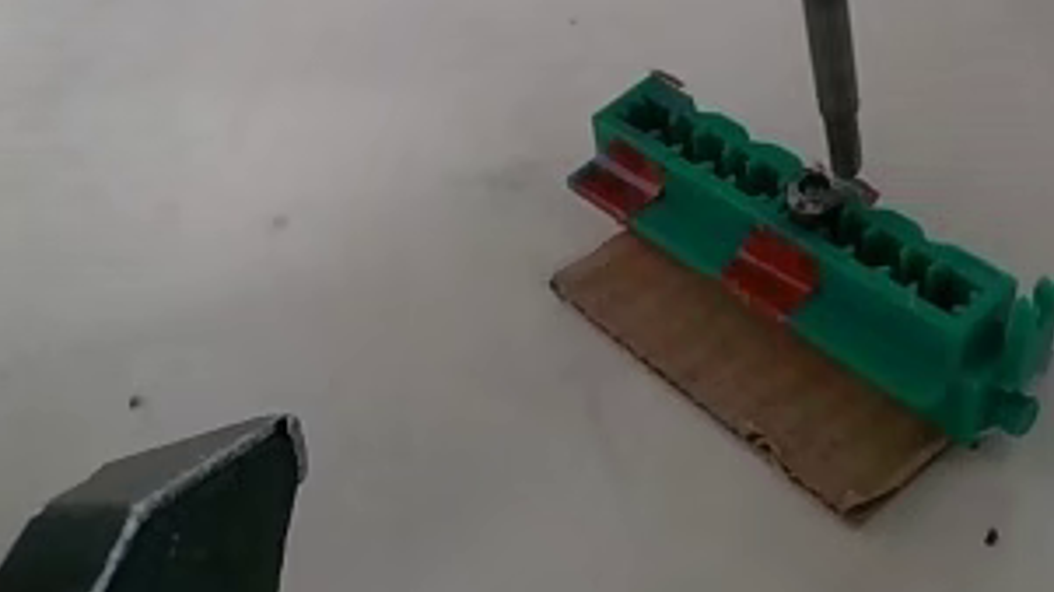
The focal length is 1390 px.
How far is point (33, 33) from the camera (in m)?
0.178
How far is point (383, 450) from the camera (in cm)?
13.0
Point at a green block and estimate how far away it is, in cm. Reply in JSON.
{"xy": [912, 310], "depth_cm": 11.6}
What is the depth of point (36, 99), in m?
0.169
